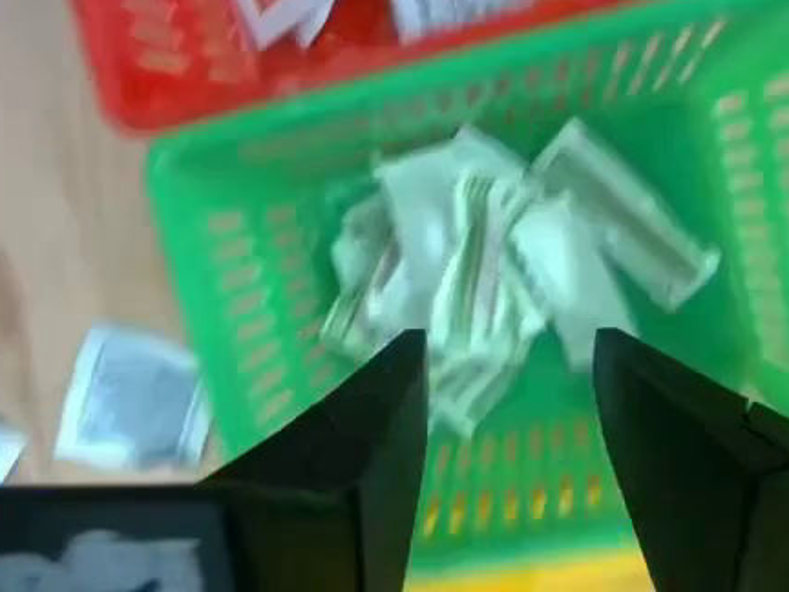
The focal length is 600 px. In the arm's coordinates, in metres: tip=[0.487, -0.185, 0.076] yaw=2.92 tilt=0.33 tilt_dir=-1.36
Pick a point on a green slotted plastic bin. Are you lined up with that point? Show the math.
Green slotted plastic bin: pixel (704, 74)
Where the gripper would land: (536, 314)
Offset right in the image: about 0.044 m
Offset up in the image: about 0.066 m
Image right, in the arm's axes = (cos(yaw), sin(yaw)) = (cos(2.92), sin(2.92)) = (-0.976, 0.220)
Image up, in the arm's axes = (-sin(yaw), cos(yaw)) = (-0.220, -0.976)
Move = offset right * image right + offset up * image up = 0.044 * (-0.976, 0.220) + 0.066 * (-0.220, -0.976) = (-0.057, -0.055) m
Target = tip + move = (0.487, -0.185) + (-0.057, -0.055) = (0.430, -0.240) m
Length of the move = sqrt((-0.057)^2 + (-0.055)^2) = 0.079 m
Lined up (within 0.02 m)? 0.079 >= 0.02, so no
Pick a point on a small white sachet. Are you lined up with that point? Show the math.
Small white sachet: pixel (136, 419)
Where the gripper would land: (536, 314)
Offset right in the image: about -0.137 m
Offset up in the image: about -0.042 m
Image right, in the arm's axes = (cos(yaw), sin(yaw)) = (cos(2.92), sin(2.92)) = (-0.976, 0.220)
Image up, in the arm's axes = (-sin(yaw), cos(yaw)) = (-0.220, -0.976)
Move = offset right * image right + offset up * image up = -0.137 * (-0.976, 0.220) + (-0.042) * (-0.220, -0.976) = (0.143, 0.011) m
Target = tip + move = (0.487, -0.185) + (0.143, 0.011) = (0.630, -0.174) m
Length of the move = sqrt(0.143^2 + 0.011^2) = 0.143 m
Lined up (within 0.02 m)? 0.143 >= 0.02, so no
